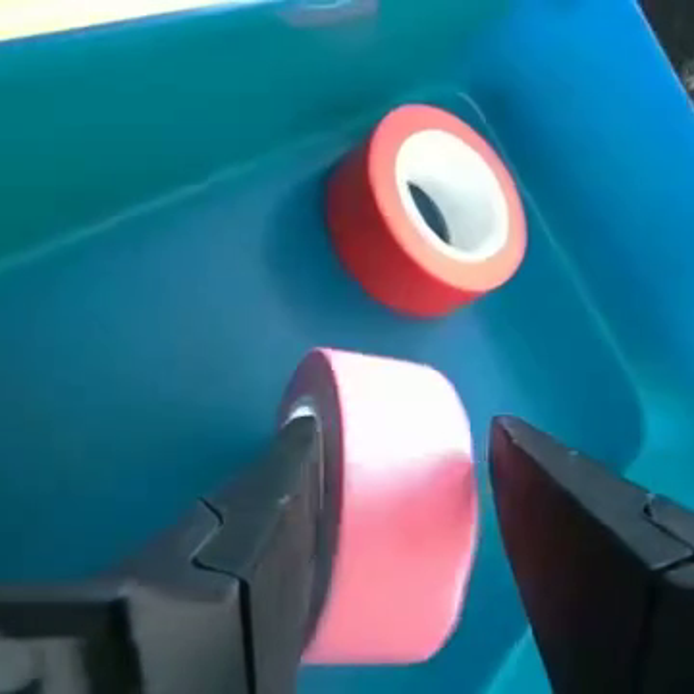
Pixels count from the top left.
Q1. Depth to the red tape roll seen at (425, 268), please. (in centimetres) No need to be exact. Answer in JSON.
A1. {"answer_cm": 18}

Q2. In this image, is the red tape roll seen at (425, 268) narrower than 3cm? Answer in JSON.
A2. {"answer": false}

